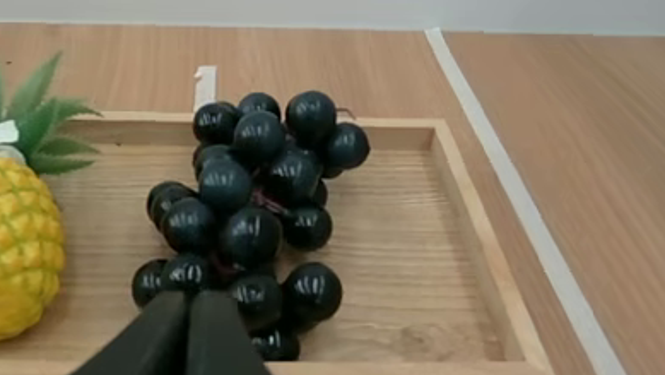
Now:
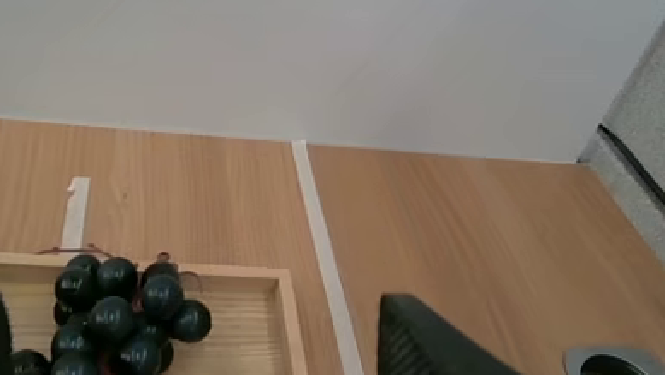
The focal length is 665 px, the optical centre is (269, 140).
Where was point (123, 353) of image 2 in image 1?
[275, 168]
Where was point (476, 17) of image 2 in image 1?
out of view
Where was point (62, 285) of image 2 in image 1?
[200, 122]
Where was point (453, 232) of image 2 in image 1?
[624, 99]
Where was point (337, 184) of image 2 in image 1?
[481, 63]
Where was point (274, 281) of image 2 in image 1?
[429, 131]
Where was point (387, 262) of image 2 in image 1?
[552, 127]
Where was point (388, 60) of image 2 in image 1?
out of view
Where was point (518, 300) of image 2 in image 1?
out of view
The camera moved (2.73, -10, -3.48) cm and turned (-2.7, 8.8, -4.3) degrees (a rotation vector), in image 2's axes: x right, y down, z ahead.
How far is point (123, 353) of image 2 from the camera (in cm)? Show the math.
In image 1: (275, 168)
Lens distortion: small
Corrected for the turn = (275, 168) rotated by (2.7, -8.8, 4.3) degrees = (171, 133)
Parallax in y = 133 − 353 = -220 px
Pixels from centre = 133 − 140 = -7 px
Depth = (focal length × move down − pixels from centre × move ahead) / parallax = (665 × (-10) − (-7) × (-3.48)) / (-220) = (-6650 − 24.36) / (-220) = -6674.36 / (-220) = 30.3 cm
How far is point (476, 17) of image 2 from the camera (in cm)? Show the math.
In image 1: out of view, so can't triangulate
Depth by eye ≈ 48.2 cm
